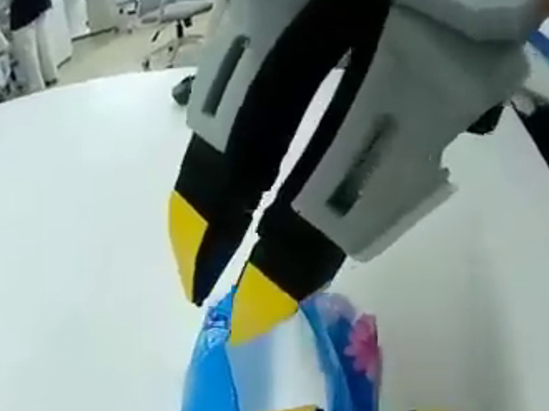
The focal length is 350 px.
**closer one? the spot at pixel (x=250, y=195) / the spot at pixel (x=152, y=340)**
the spot at pixel (x=250, y=195)

**I wonder if the spot at pixel (x=185, y=403) is further away from the camera than the spot at pixel (x=433, y=310). (yes/no)**
no

**Is the spot at pixel (x=410, y=39) at less than 40 millimetres from the camera? (yes/no)**
no

**Quick one: depth of the spot at pixel (x=428, y=97)? [millimetres]**
66 millimetres

**Estimate how far from the lens the spot at pixel (x=75, y=287) is. [millimetres]**
248 millimetres

**How far is the spot at pixel (x=152, y=340) to the spot at pixel (x=250, y=195)? [millimetres]**
155 millimetres

